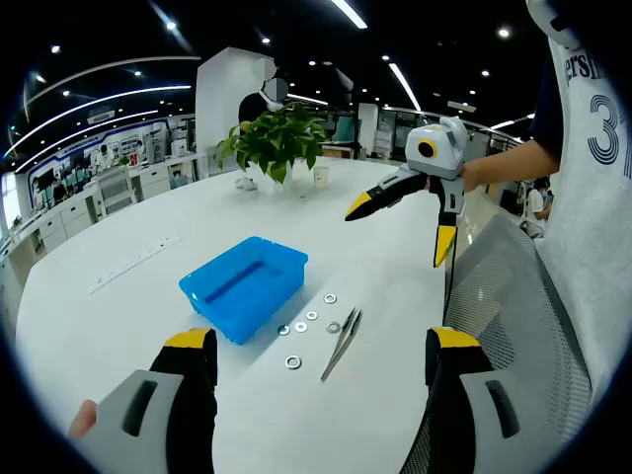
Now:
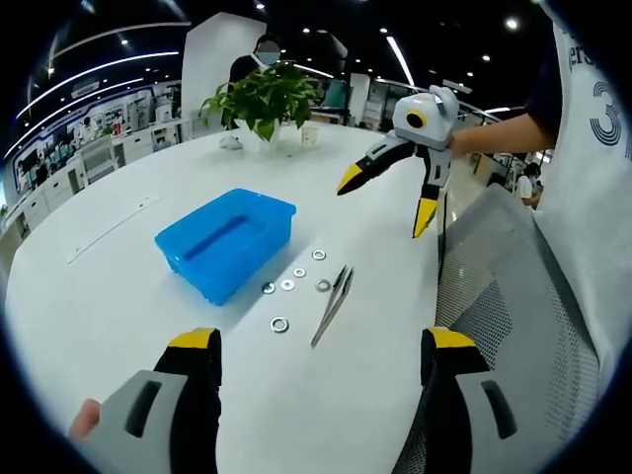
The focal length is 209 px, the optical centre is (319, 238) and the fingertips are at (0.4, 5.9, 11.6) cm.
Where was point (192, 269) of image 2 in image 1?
[214, 311]
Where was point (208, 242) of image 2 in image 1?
[228, 286]
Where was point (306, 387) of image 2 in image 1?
[318, 420]
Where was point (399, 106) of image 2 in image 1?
[410, 137]
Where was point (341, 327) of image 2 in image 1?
[350, 363]
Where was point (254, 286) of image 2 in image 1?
[270, 328]
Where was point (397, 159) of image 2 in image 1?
[408, 192]
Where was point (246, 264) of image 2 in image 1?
[263, 307]
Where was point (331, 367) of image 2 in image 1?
[341, 401]
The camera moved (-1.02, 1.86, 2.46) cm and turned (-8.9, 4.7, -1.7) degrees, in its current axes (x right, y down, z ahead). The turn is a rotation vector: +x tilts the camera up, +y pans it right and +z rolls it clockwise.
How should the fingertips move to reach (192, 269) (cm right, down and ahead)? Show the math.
Match in image 1: (214, 311)
Lens distortion: too large to triangulate
Estimated depth ≈ 17.7 cm
Right of the camera ≈ -12.5 cm
Down from the camera ≈ 3.1 cm
From the fingertips = (right, down, depth) − fingertips = (-12.5, 3.1, 17.7) − (0.4, 5.9, 11.6) = (-12.9, -2.8, 6.1) cm
If I closed now, would that point be between the fingertips? no
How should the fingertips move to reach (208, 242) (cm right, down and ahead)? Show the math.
Match in image 1: (228, 286)
Lens distortion: small
Corrected for the turn = (228, 286) rotated by (8.9, -4.7, 1.7) degrees = (208, 251)
Parallax in y = 251 − 242 = 9 px, too small to triangulate
Estimated depth ≈ 27.8 cm
Right of the camera ≈ -16.3 cm
Down from the camera ≈ 0.6 cm
From the fingertips = (right, down, depth) − fingertips = (-16.3, 0.6, 27.8) − (0.4, 5.9, 11.6) = (-16.7, -5.3, 16.2) cm
If I closed now, would that point be between the fingertips? no
